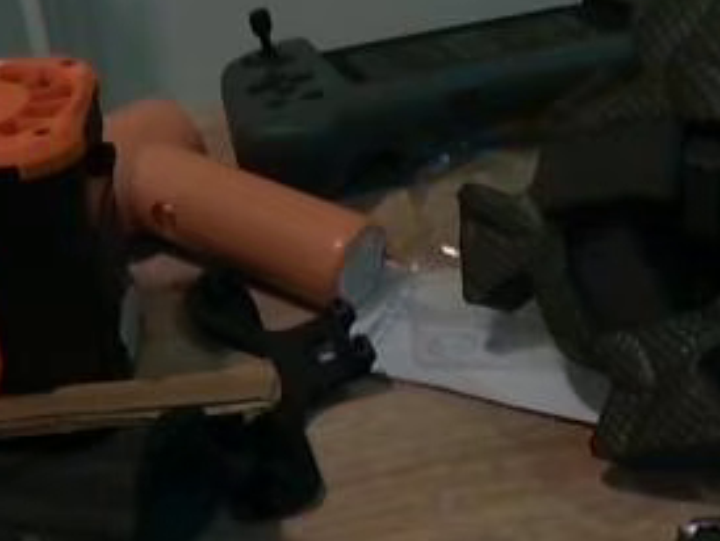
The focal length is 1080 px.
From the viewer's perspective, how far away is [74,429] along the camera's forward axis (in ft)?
0.81

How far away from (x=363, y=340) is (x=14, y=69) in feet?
0.39

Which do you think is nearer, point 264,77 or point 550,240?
point 550,240

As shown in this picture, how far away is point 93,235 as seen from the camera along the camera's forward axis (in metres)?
0.27

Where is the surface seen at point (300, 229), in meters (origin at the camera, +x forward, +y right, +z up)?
(0.312, -0.018, 0.011)

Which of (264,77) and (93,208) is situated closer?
(93,208)

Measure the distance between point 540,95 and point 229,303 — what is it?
0.13 meters

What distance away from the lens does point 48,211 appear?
0.836 ft

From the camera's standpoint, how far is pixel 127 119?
1.166 feet

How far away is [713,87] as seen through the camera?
245 millimetres

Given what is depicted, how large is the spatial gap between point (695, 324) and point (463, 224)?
0.07 metres

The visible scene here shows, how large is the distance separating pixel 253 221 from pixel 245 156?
4.3cm

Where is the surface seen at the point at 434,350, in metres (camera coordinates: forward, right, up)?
(0.291, 0.020, -0.022)

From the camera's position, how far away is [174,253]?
13.90 inches

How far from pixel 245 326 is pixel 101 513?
126 millimetres

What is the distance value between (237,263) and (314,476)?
0.313 ft

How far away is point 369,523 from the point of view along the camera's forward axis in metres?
0.24

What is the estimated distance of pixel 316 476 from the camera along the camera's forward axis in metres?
0.26

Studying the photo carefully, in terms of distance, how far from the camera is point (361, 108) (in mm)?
357

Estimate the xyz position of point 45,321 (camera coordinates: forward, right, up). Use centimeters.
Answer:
(26.6, -8.0, -1.3)
